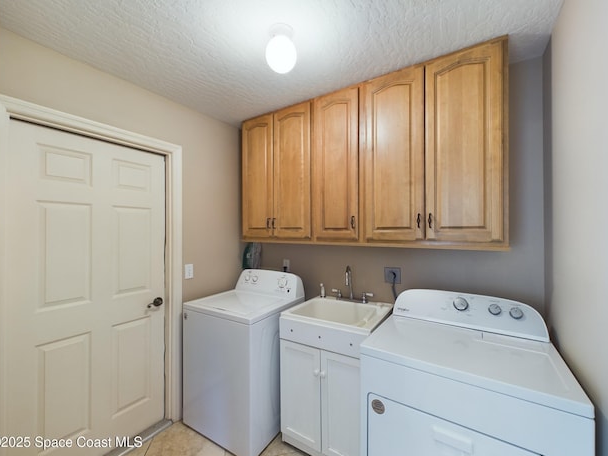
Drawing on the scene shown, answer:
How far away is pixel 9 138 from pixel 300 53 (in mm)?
1515

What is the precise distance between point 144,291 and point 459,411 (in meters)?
1.94

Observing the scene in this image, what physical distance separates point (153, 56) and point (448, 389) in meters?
2.15

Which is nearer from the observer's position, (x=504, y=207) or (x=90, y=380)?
(x=504, y=207)

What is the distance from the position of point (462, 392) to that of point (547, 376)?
0.32m

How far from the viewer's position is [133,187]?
6.21 feet

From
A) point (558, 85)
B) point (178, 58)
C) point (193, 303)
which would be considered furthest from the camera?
point (193, 303)

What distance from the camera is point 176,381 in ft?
6.89

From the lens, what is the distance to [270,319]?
1.86m

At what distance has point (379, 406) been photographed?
1.27 meters

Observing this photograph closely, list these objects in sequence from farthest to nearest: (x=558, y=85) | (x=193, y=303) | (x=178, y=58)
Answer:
1. (x=193, y=303)
2. (x=178, y=58)
3. (x=558, y=85)

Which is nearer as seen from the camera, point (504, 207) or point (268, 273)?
point (504, 207)

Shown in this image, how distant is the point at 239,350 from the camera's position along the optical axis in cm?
174

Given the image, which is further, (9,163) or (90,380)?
(90,380)

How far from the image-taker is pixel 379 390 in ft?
4.16

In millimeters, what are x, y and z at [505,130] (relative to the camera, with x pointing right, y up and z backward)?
(989, 478, -1349)

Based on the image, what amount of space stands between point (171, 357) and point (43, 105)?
1736 millimetres

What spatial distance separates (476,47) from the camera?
4.63ft

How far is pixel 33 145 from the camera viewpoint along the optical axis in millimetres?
1475

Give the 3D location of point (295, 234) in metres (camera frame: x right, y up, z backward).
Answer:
(-0.06, -0.05, -2.10)

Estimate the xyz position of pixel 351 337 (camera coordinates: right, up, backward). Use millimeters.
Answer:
(260, -597, -1534)

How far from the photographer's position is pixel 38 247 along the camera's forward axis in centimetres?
150

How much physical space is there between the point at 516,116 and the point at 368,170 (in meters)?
0.88
